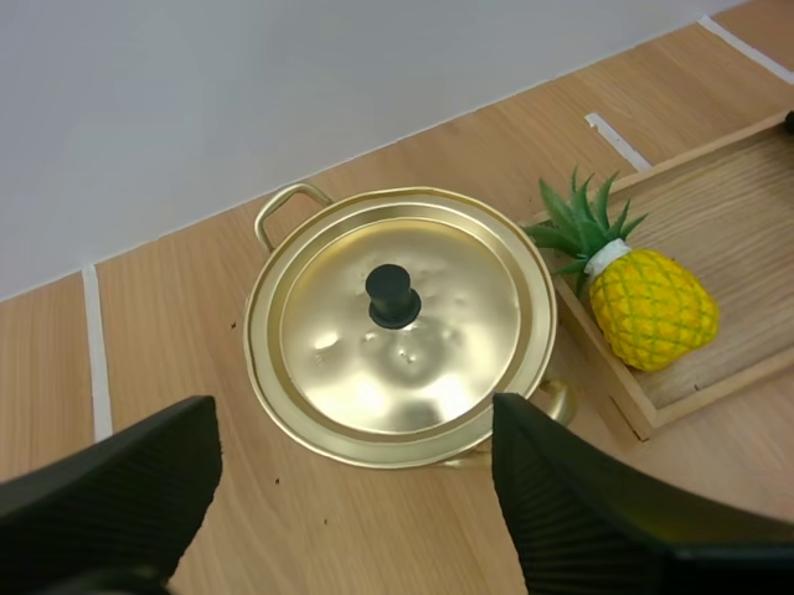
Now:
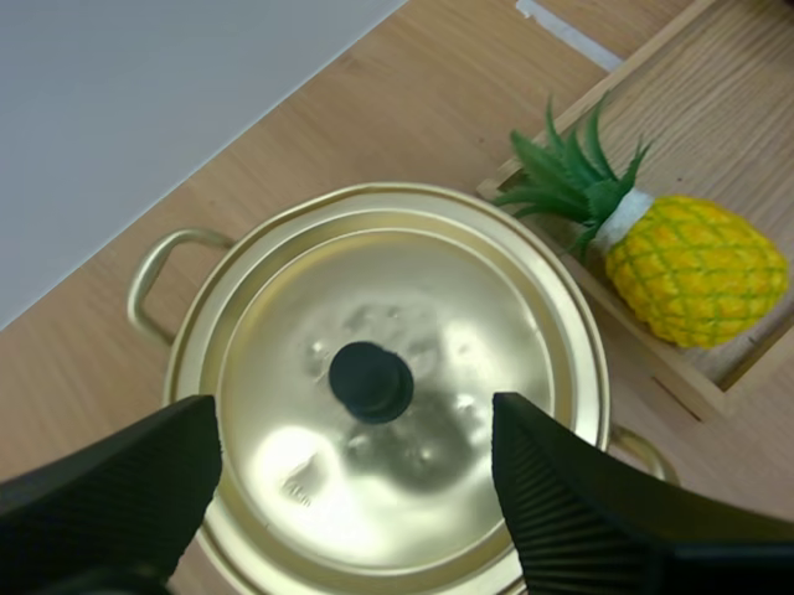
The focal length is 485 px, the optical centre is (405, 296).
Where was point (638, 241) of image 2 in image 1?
[611, 272]
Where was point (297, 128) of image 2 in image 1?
[399, 161]
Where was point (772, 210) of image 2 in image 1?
[742, 298]
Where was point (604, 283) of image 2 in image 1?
[587, 309]
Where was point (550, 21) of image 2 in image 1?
[608, 132]
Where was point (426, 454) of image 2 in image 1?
[413, 357]
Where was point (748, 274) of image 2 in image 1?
[683, 309]
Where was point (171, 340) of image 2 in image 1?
[272, 249]
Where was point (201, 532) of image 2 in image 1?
[251, 370]
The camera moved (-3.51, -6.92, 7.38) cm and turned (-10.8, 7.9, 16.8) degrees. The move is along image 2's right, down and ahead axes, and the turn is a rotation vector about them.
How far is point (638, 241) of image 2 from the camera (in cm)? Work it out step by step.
In image 1: (611, 272)
Lens distortion: small
Corrected for the turn = (611, 272) rotated by (10.8, -7.9, -16.8) degrees = (514, 134)
Parallax in x = 514 - 638 = -124 px
Pixels from centre = 514 - 405 = 109 px
Depth = (focal length * move right - pixels from centre * move ahead) / parallax = (485 * (-3.51) - 109 * 7.38) / (-124) = (-1702.35 - 804.42) / (-124) = -2506.77 / (-124) = 20.2 cm
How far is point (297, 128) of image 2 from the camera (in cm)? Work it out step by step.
In image 1: (399, 161)
Lens distortion: small
Corrected for the turn = (399, 161) rotated by (10.8, -7.9, -16.8) degrees = (273, 72)
Parallax in y = 72 - 128 = -56 px
Pixels from centre = 72 - 296 = -224 px
Depth = (focal length * move down - pixels from centre * move ahead) / parallax = (485 * (-6.92) - (-224) * 7.38) / (-56) = (-3356.2 - (-1653.12)) / (-56) = -1703.08 / (-56) = 30.4 cm
